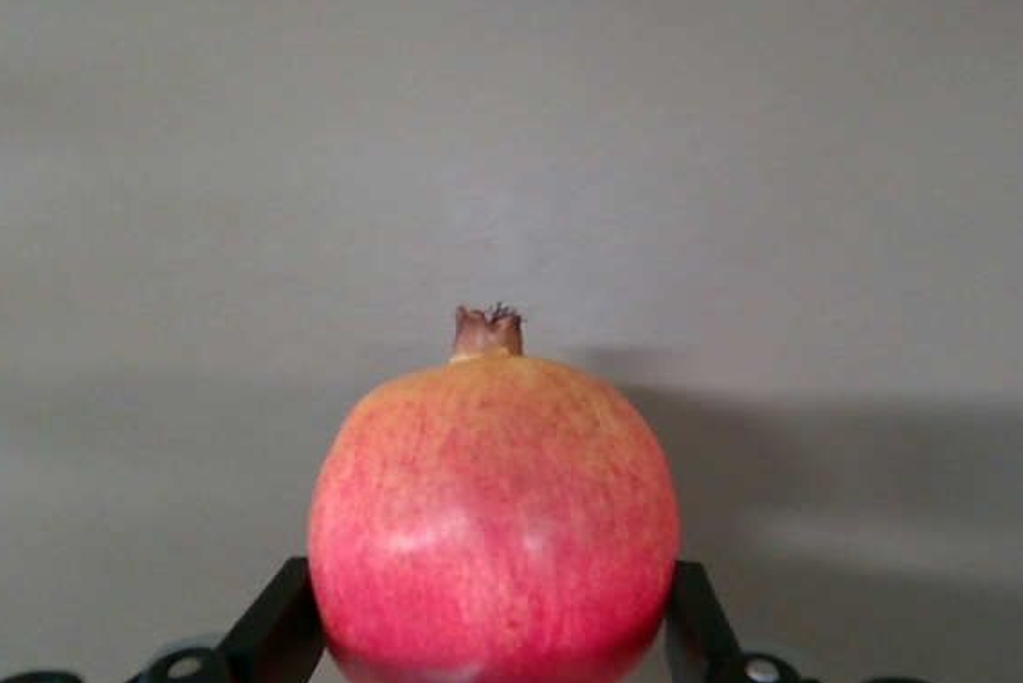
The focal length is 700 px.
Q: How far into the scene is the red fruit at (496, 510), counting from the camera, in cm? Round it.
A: 12 cm
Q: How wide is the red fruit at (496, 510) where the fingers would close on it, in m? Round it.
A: 0.07 m
